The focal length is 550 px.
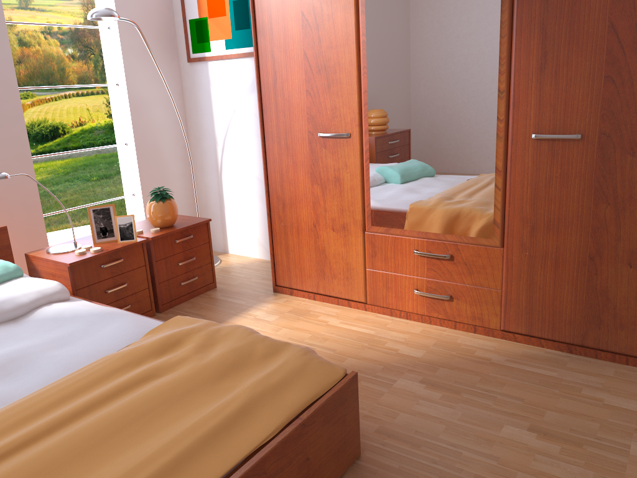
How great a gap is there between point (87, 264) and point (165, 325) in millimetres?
820

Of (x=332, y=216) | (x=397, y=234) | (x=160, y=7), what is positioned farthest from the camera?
(x=160, y=7)

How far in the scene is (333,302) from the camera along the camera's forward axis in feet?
9.75

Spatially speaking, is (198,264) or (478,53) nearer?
(478,53)

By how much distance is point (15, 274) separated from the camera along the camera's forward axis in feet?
7.86

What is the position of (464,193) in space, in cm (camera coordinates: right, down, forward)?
(64, -20, 240)

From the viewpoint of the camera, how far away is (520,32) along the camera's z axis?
2.12 meters

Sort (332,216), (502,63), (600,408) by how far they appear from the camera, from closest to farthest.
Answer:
(600,408), (502,63), (332,216)

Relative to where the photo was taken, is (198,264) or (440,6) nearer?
(440,6)

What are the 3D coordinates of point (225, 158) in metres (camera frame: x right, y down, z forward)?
(-0.64, -0.55, 3.77)

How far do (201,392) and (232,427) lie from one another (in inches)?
7.9

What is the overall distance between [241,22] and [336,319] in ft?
6.32

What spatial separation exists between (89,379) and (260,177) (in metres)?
2.19

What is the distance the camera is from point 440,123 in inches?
93.7

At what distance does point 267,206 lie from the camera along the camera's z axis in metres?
3.05

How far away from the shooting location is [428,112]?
2395 mm

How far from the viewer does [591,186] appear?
6.93 ft

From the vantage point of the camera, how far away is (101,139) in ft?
17.0

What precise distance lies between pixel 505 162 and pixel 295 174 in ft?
3.55

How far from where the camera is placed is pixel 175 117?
3.81 meters

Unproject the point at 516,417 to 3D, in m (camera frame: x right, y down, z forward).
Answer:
(0.69, 0.62, 1.92)

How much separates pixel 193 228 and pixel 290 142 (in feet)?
2.48

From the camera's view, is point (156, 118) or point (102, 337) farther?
point (156, 118)
